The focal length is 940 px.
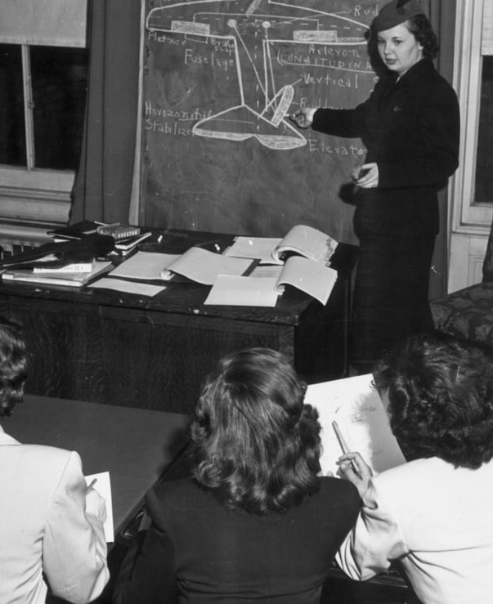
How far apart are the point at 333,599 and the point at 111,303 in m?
1.09

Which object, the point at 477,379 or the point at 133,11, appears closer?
the point at 477,379

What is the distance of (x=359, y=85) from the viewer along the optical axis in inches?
152

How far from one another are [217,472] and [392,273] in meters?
2.28

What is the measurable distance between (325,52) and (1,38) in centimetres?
157

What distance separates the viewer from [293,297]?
285 centimetres

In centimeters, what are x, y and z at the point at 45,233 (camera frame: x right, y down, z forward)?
(-94, -32, 437)

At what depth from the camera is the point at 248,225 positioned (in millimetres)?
4130

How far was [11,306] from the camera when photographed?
2.96 metres

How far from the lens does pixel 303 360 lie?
2937mm

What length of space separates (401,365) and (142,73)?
272cm

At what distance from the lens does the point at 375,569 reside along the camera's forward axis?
1.67m

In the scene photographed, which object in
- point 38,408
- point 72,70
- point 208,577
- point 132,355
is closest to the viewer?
point 208,577

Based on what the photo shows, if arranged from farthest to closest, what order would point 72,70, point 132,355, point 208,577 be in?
point 72,70 → point 132,355 → point 208,577

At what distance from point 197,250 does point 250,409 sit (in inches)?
61.1

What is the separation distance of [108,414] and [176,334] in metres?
0.71

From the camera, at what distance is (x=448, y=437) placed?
1649mm

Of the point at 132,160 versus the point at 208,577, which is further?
the point at 132,160

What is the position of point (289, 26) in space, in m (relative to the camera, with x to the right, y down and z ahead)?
(0.17, -1.13, 3.88)

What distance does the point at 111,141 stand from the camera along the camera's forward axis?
4.11 meters

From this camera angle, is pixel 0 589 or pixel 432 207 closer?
pixel 0 589

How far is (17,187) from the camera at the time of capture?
4.56 meters

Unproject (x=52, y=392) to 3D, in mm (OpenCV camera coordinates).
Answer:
(-637, 298, 3054)
